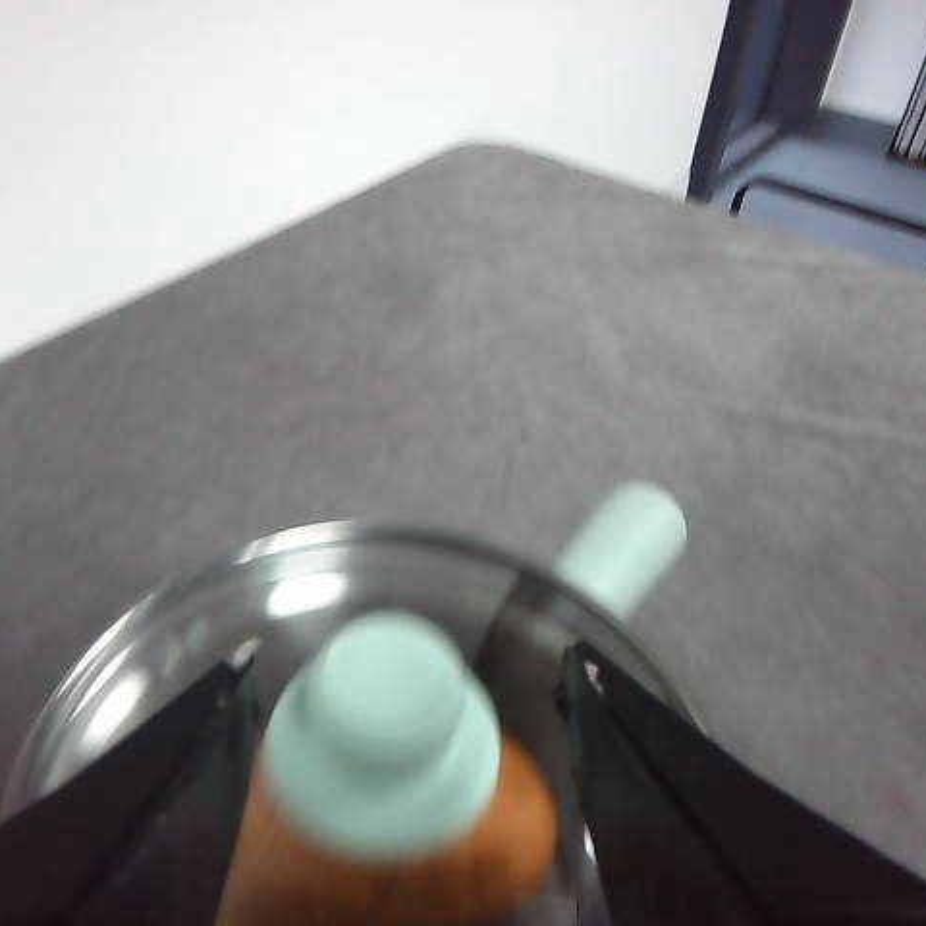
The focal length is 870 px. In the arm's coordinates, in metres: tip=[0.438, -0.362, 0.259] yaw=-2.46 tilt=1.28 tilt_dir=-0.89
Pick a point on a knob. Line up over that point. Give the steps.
Knob: pixel (381, 743)
Going straight down, the gripper lands at: (415, 853)
Offset right in the picture ≈ -0.006 m
Offset up in the picture ≈ 0.010 m
Picture right, in the arm's axes = (cos(yaw), sin(yaw)) = (cos(-2.46), sin(-2.46)) = (-0.777, -0.630)
Picture up, in the arm's axes = (-sin(yaw), cos(yaw)) = (0.630, -0.777)
Move = offset right × picture right + offset up × picture up = -0.006 × (-0.777, -0.630) + 0.010 × (0.630, -0.777) = (0.011, -0.004) m
Target = tip + move = (0.438, -0.362) + (0.011, -0.004) = (0.449, -0.366) m
Distance to move = √(0.011² + (-0.004)²) = 0.012 m
Lined up to begin with (within 0.02 m)? 0.012 < 0.02, so yes
